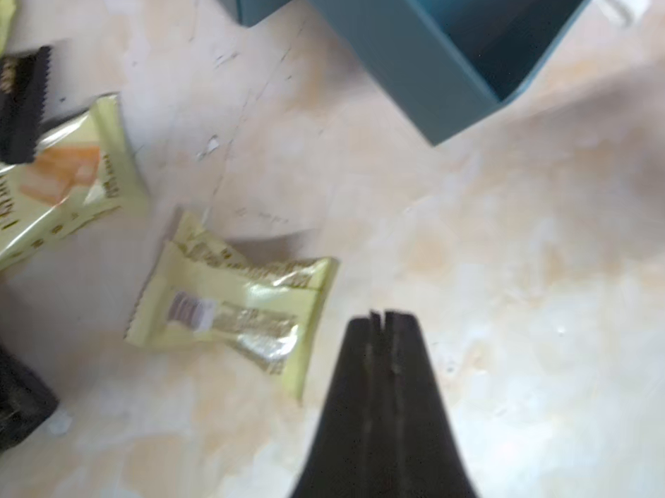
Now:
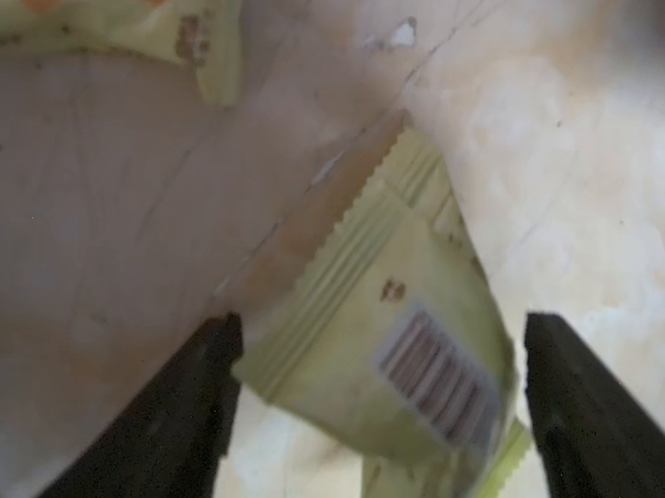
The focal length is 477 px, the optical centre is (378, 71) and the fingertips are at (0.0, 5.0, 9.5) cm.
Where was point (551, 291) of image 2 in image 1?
[369, 210]
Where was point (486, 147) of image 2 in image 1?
[283, 164]
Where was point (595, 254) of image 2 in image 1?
[386, 177]
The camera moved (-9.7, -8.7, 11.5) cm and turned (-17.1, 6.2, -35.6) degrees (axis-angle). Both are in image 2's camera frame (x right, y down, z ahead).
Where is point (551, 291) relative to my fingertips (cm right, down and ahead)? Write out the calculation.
In image 1: (369, 210)
Lens distortion: small
With the camera's turn undone = (369, 210) rotated by (17.1, -6.2, 35.6) degrees = (286, 28)
Parallax in x = 286 - 551 = -265 px
Pixels from centre = 286 - 378 = -92 px
Depth = (focal length * move right - pixels from centre * move ahead) / parallax = (477 * (-9.7) - (-92) * 11.5) / (-265) = (-4626.9 - (-1058)) / (-265) = -3568.9 / (-265) = 13.5 cm
Right of the camera ≈ 4.9 cm
Down from the camera ≈ 5.8 cm
Offset = (right, down, depth) - fingertips = (4.9, 5.8, 13.5) - (0.0, 5.0, 9.5) = (4.9, 0.8, 4.0) cm
Would the fingertips close on that exact spot? no
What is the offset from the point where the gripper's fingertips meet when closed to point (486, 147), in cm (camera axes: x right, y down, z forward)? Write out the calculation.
In image 1: (283, 164)
Lens distortion: small
With the camera's turn undone = (283, 164) rotated by (17.1, -6.2, 35.6) degrees = (236, -62)
Parallax in x = 236 - 486 = -250 px
Pixels from centre = 236 - 378 = -142 px
Depth = (focal length * move right - pixels from centre * move ahead) / parallax = (477 * (-9.7) - (-142) * 11.5) / (-250) = (-4626.9 - (-1633)) / (-250) = -2993.9 / (-250) = 12.0 cm
Right of the camera = (x - centre x) * depth / focal length = (486 - 378) * 12.0 / 477 = 2.7 cm
Down from the camera = (y - centre y) * depth / focal length = (147 - 71) * 12.0 / 477 = 1.9 cm
Offset = (right, down, depth) - fingertips = (2.7, 1.9, 12.0) - (0.0, 5.0, 9.5) = (2.7, -3.1, 2.5) cm
Would the fingertips close on that exact spot? no
